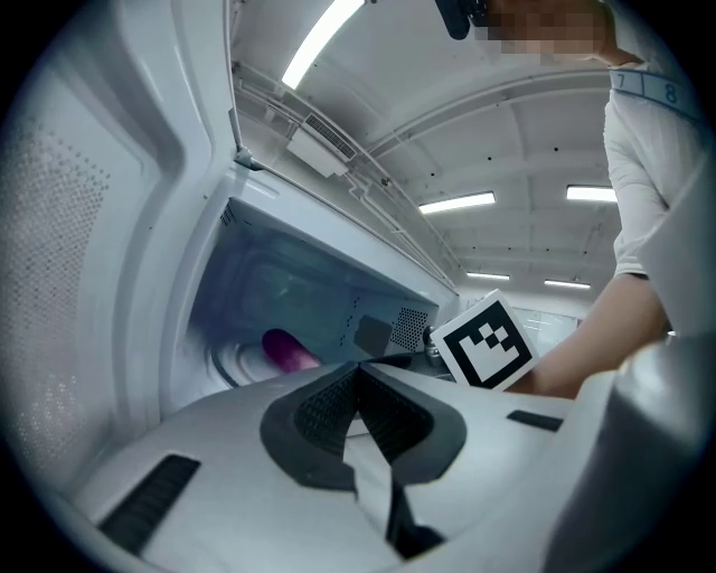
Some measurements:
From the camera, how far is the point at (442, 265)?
About 5.21 meters.
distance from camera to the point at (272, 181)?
Somewhere near 0.12 meters.
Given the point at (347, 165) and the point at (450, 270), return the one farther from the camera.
Farther: the point at (450, 270)
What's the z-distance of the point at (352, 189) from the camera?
Maybe 2.60 meters.
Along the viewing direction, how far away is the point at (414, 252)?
Roughly 4.11 meters.
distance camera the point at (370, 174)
About 2.67 meters.
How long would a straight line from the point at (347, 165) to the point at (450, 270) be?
Just about 4.95 meters.
